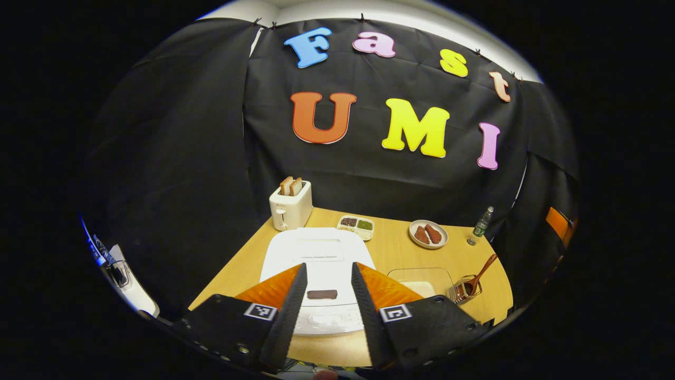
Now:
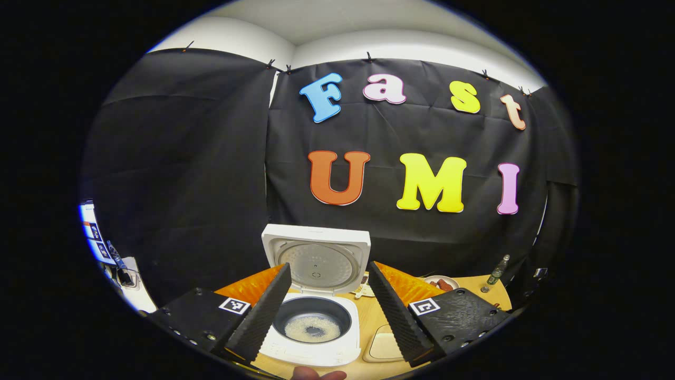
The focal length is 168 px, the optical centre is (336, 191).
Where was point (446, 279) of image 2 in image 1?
[433, 225]
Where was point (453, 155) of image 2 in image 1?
[437, 106]
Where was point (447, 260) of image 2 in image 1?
[433, 205]
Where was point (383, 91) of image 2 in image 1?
[373, 45]
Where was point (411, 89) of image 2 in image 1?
[401, 48]
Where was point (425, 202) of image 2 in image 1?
[410, 144]
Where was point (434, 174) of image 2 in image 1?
[419, 119]
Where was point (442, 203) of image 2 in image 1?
[425, 147]
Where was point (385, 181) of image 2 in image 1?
[371, 121]
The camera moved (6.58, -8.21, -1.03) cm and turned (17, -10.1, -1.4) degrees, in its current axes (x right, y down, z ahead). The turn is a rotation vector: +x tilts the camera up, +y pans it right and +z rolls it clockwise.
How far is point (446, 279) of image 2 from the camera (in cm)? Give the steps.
Match in image 1: (433, 225)
Lens distortion: too large to triangulate
Depth by eye ≈ 51.6 cm
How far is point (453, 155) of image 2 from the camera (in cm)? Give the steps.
Match in image 1: (437, 106)
Lens distortion: too large to triangulate
Depth by eye ≈ 62.9 cm
